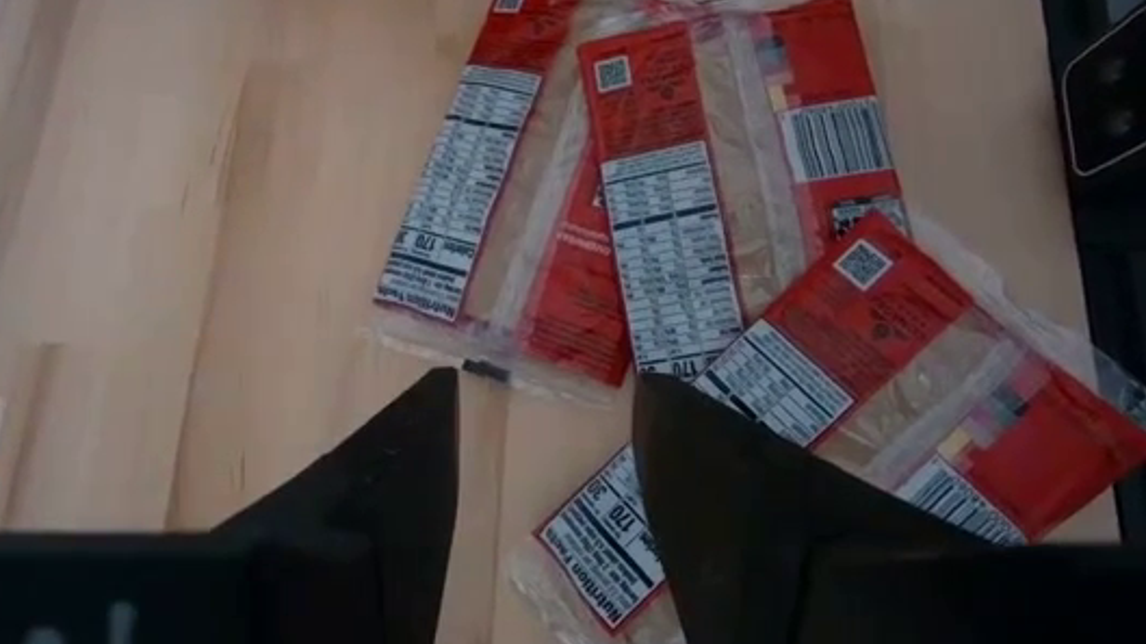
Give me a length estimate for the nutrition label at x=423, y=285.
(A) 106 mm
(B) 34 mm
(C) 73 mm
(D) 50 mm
A
